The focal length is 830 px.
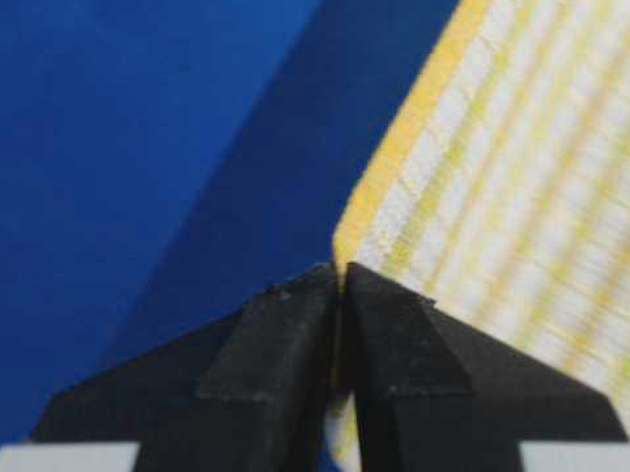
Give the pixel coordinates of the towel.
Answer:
[582, 212]

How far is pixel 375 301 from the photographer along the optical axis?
0.408ft

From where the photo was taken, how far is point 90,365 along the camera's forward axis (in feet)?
0.667

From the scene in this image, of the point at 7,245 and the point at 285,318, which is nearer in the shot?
the point at 285,318

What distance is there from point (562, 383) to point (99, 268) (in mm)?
151

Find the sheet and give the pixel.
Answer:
[503,198]

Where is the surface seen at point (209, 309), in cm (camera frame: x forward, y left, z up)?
(20.8, 2.6, -1.8)

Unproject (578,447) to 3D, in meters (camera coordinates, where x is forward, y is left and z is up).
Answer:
(0.069, -0.022, -0.018)

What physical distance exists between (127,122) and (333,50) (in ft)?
0.193

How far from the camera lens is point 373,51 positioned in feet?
0.751

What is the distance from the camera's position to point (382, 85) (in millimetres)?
226

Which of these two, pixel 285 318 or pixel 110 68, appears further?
pixel 110 68

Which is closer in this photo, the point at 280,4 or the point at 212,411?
the point at 212,411

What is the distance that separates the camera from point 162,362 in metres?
0.091

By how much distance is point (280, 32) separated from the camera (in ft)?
0.754

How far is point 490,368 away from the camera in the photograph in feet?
0.288

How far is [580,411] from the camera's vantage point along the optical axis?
0.074m

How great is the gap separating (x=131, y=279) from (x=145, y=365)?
12.3 cm
